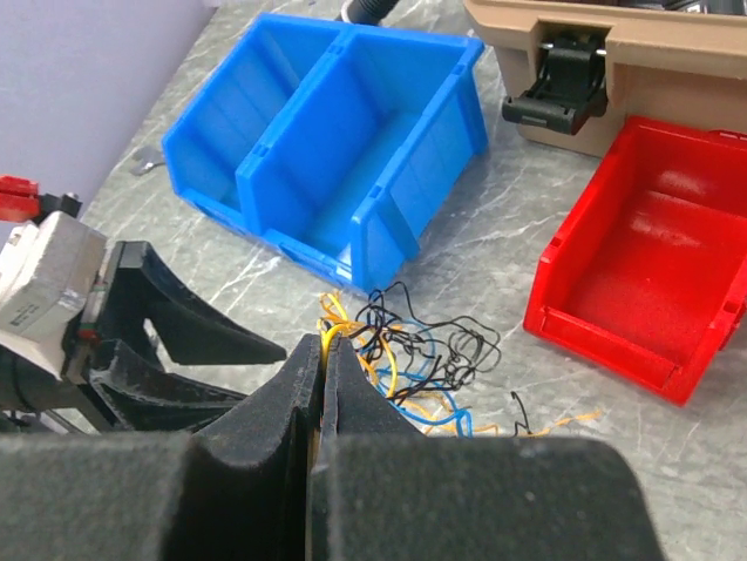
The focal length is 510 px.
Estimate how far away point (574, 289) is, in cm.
42.7
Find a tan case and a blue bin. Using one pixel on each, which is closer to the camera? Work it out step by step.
Tan case: pixel (697, 65), depth ≈ 29.6 cm
Blue bin: pixel (324, 140), depth ≈ 54.4 cm
Comparison: 29.6 < 54.4
Answer: tan case
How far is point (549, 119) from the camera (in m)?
0.336
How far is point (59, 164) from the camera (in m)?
0.780
